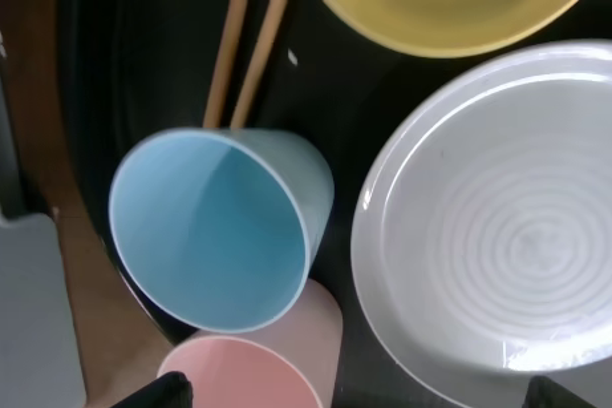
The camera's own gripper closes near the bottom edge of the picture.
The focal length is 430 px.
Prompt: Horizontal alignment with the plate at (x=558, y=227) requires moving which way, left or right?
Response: right

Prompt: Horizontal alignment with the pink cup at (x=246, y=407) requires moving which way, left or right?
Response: left

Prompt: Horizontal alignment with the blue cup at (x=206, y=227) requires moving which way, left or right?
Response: left

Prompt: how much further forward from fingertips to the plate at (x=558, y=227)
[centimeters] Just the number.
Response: 12.2

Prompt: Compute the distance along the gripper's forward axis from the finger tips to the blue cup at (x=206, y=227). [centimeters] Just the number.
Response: 10.9

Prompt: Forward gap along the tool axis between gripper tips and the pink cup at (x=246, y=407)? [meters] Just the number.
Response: 0.084

